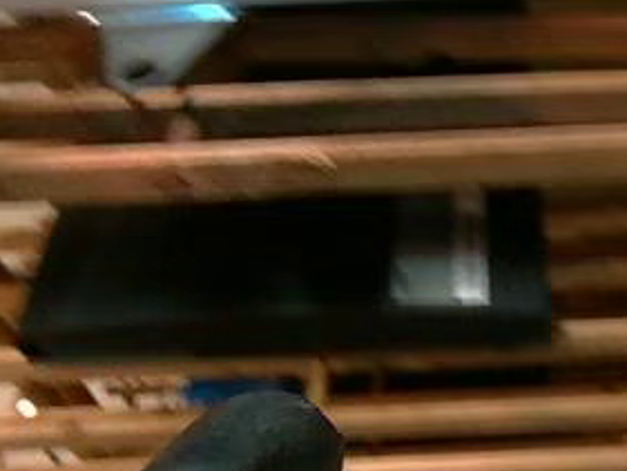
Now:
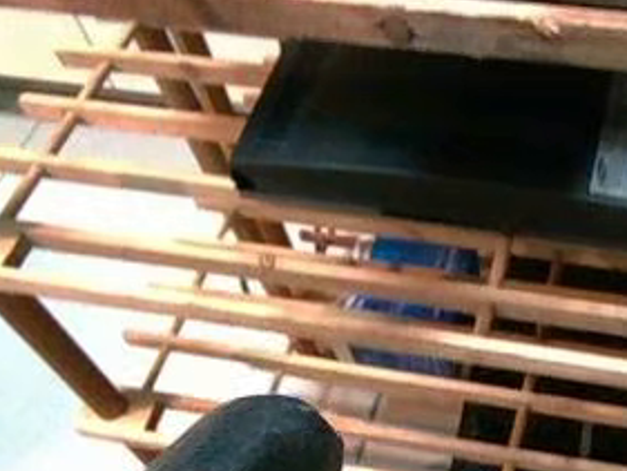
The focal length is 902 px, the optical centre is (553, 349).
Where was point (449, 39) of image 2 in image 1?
[224, 182]
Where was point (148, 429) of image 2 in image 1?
out of view
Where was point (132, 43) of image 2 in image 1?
out of view
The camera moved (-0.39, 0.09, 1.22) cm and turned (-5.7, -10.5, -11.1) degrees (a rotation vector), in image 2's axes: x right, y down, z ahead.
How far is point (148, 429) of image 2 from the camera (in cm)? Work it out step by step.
Match in image 1: out of view, so can't triangulate
Estimated depth ≈ 70.8 cm
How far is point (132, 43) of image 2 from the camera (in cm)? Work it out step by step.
Match in image 1: out of view, so can't triangulate
Estimated depth ≈ 54.5 cm
